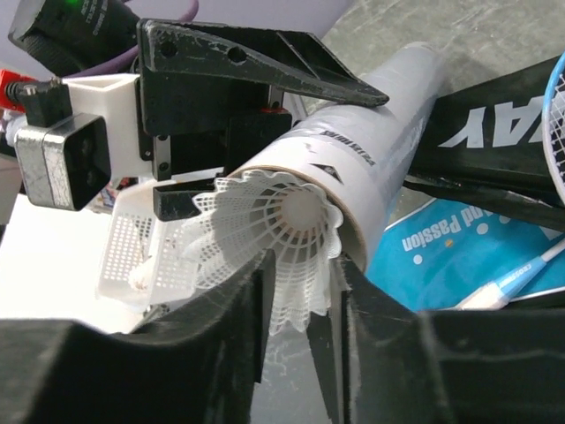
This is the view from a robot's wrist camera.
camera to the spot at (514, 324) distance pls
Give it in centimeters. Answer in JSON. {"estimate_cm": 3.2}
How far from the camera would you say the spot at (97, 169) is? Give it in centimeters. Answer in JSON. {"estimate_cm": 22.1}
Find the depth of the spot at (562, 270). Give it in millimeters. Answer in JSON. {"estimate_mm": 301}
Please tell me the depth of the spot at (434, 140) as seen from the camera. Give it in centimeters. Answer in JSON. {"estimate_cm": 40.4}
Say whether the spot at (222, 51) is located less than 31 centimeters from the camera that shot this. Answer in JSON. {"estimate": true}
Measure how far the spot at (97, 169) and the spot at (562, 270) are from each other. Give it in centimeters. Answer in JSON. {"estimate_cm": 35.6}
